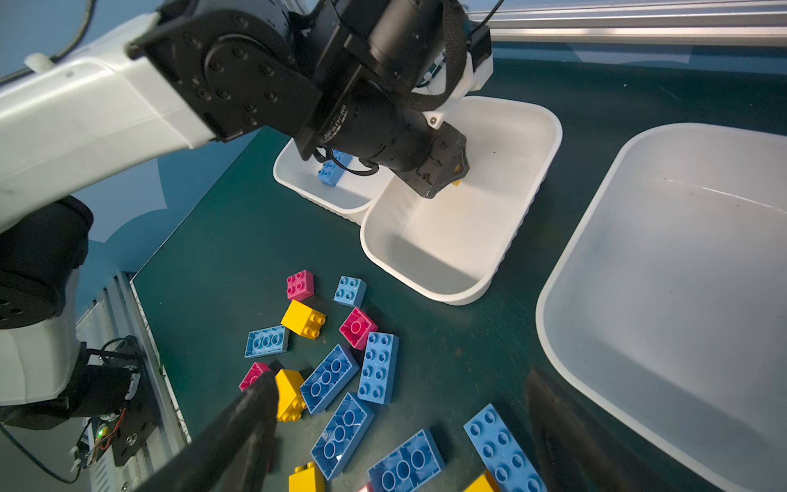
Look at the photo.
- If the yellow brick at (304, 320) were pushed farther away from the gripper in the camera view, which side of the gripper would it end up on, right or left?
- left
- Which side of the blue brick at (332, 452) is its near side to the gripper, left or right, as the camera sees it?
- right
